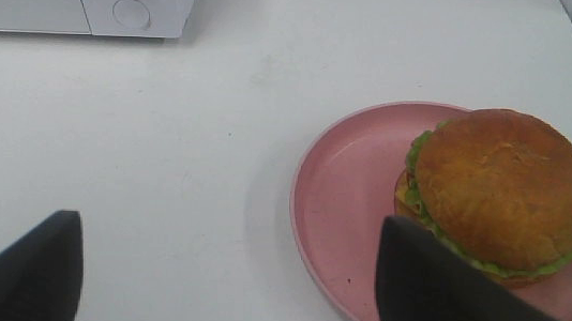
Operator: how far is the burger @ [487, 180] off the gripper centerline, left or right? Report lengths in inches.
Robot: 5.8 inches to the right.
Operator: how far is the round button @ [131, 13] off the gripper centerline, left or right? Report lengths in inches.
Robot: 3.5 inches to the left.
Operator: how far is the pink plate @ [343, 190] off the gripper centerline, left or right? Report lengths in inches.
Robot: 3.4 inches to the right.
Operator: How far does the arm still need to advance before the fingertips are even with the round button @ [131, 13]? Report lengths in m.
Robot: ~0.405 metres.
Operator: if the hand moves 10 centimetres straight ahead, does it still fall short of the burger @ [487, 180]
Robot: Yes.
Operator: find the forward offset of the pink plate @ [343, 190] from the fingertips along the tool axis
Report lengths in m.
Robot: ~0.256 metres.
